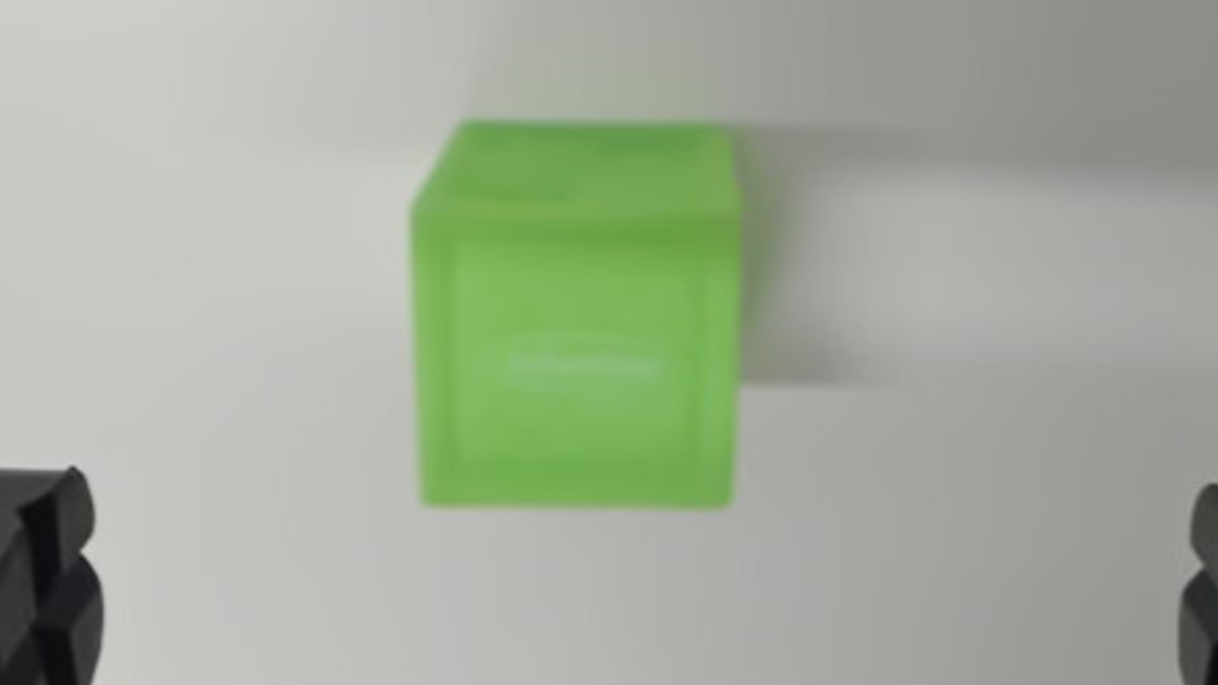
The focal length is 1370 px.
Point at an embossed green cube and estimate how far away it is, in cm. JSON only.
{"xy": [575, 243], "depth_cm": 21.3}
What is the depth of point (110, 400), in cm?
27.9
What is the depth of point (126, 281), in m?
0.27
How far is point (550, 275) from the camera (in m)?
0.21
